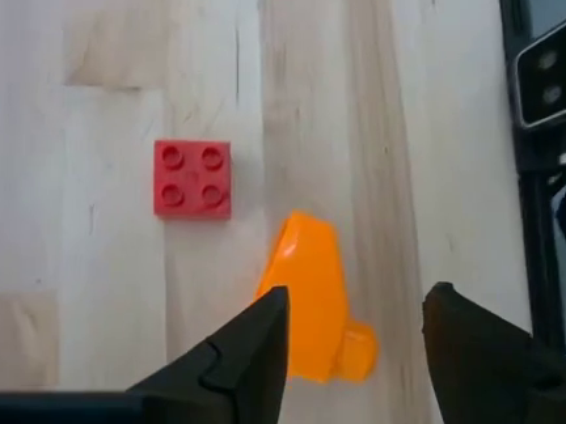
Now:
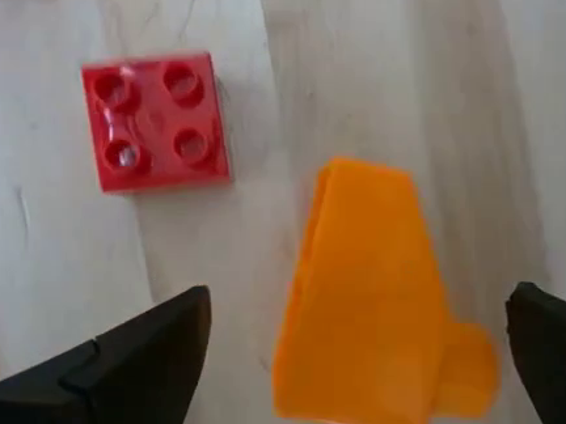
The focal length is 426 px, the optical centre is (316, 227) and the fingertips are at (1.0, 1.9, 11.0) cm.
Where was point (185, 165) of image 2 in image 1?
[205, 205]
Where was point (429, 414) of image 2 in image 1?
[331, 376]
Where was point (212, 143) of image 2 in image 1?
[224, 195]
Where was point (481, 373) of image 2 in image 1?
[365, 353]
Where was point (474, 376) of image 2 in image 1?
[360, 354]
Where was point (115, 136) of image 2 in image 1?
[169, 183]
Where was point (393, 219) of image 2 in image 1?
[323, 252]
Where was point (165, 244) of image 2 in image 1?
[179, 250]
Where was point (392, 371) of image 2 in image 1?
[312, 343]
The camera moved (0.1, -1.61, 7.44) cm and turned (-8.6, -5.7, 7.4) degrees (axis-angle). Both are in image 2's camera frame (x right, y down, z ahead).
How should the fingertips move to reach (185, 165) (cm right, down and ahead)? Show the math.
Match in image 1: (205, 205)
Lens distortion: small
Without the rotation = (205, 205) rotated by (8.6, 5.7, -7.4) degrees = (242, 153)
Shift in x = 242 − 185 = 57 px
Pixels from centre = 242 − 316 = -74 px
Depth = (focal length × move right − pixels from centre × move ahead) / shift = (426 × 0.1 − (-74) × 7.44) / 57 = (42.6 − (-550.56)) / 57 = 593.16 / 57 = 10.4 cm
Right of the camera = (x − centre x) × depth / focal length = (185 − 316) × 10.4 / 426 = -3.2 cm
Down from the camera = (y − centre y) × depth / focal length = (165 − 227) × 10.4 / 426 = -1.5 cm
Offset = (right, down, depth) − fingertips = (-3.2, -1.5, 10.4) − (1.0, 1.9, 11.0) = (-4.2, -3.4, -0.6) cm
If I closed now, would that point be between the fingertips? no
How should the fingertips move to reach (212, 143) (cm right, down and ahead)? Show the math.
Match in image 1: (224, 195)
Lens distortion: small
Without the rotation = (224, 195) rotated by (8.6, 5.7, -7.4) degrees = (259, 140)
Shift in x = 259 − 212 = 47 px
Pixels from centre = 259 − 316 = -57 px
Depth = (focal length × move right − pixels from centre × move ahead) / shift = (426 × 0.1 − (-57) × 7.44) / 47 = (42.6 − (-424.08)) / 47 = 466.68 / 47 = 9.9 cm
Right of the camera = (x − centre x) × depth / focal length = (212 − 316) × 9.9 / 426 = -2.4 cm
Down from the camera = (y − centre y) × depth / focal length = (143 − 227) × 9.9 / 426 = -2.0 cm
Offset = (right, down, depth) − fingertips = (-2.4, -2.0, 9.9) − (1.0, 1.9, 11.0) = (-3.4, -3.9, -1.1) cm
If I closed now, would that point be between the fingertips? no
